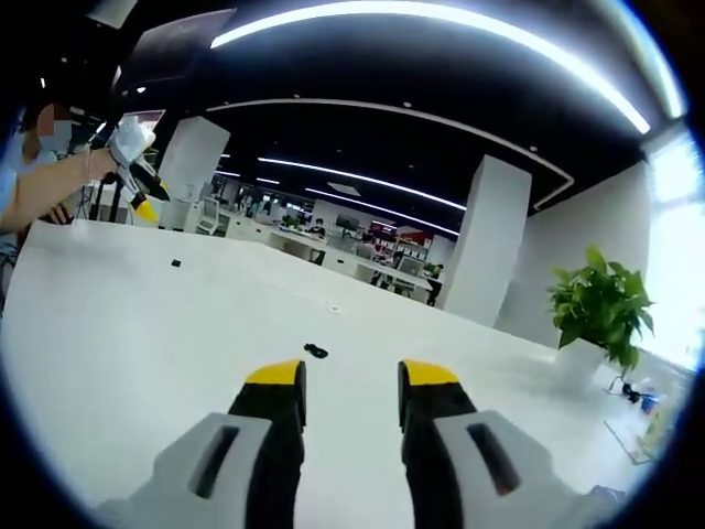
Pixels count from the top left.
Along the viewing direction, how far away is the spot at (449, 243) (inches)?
~160.5 inches

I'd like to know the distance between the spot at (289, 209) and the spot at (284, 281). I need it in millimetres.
~3905 millimetres

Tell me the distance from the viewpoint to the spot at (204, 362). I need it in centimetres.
~17.9 centimetres

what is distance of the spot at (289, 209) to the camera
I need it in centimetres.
~423.6 centimetres

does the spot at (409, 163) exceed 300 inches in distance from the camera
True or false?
false

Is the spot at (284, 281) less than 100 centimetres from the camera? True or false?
true

